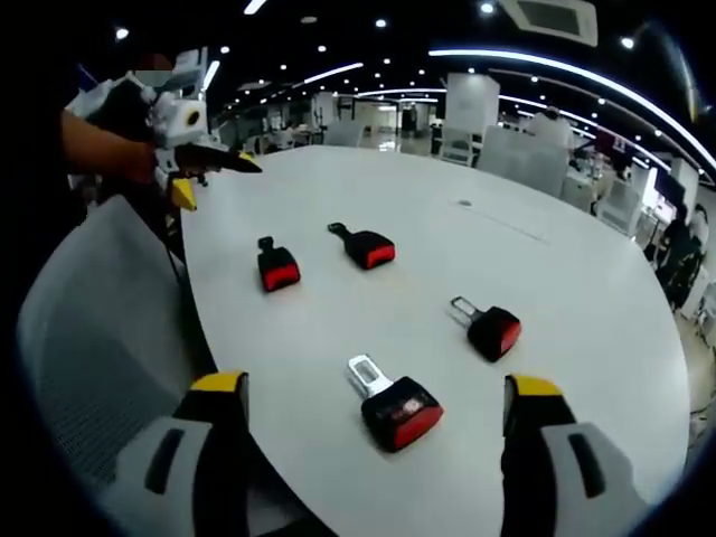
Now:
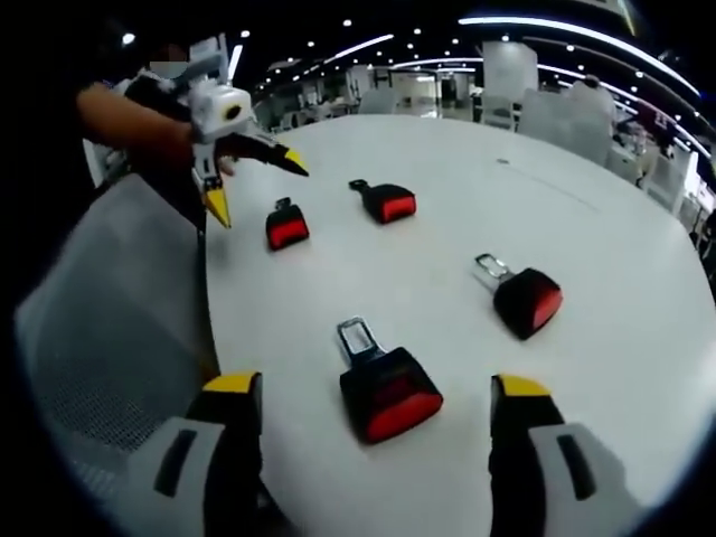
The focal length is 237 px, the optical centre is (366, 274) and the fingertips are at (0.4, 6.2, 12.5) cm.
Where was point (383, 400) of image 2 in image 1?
[398, 417]
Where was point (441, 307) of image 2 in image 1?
[426, 342]
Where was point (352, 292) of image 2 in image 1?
[350, 332]
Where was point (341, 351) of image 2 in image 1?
[353, 383]
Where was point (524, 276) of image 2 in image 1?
[491, 314]
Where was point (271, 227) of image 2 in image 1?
[264, 270]
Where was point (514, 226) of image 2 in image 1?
[478, 268]
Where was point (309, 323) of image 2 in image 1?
[318, 360]
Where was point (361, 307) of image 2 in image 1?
[359, 343]
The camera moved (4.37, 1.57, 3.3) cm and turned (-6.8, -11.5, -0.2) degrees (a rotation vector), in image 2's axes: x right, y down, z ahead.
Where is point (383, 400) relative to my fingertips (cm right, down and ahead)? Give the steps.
Same point in image 1: (398, 417)
Lens distortion: too large to triangulate
Estimated depth ~ 11.1 cm
Right of the camera ~ 0.9 cm
Down from the camera ~ 6.6 cm
Offset = (right, down, depth) - fingertips = (0.9, 6.6, 11.1) - (0.4, 6.2, 12.5) = (0.5, 0.4, -1.4) cm
Would the fingertips close on that exact spot? yes
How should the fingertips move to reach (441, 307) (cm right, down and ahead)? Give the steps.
Same point in image 1: (426, 342)
Lens distortion: small
Corrected for the turn = (426, 342) rotated by (6.8, 11.5, 0.2) degrees = (477, 317)
Parallax in x = 477 - 441 = 36 px
Pixels from centre = 477 - 366 = 111 px
Depth = (focal length * move right - pixels from centre * move ahead) / parallax = (237 * 4.37 - 111 * 3.3) / 36 = (1035.69 - 366.3) / 36 = 669.39 / 36 = 18.6 cm
Right of the camera ~ 6.2 cm
Down from the camera ~ 2.7 cm
Offset = (right, down, depth) - fingertips = (6.2, 2.7, 18.6) - (0.4, 6.2, 12.5) = (5.8, -3.5, 6.1) cm
Would the fingertips close on that exact spot? no
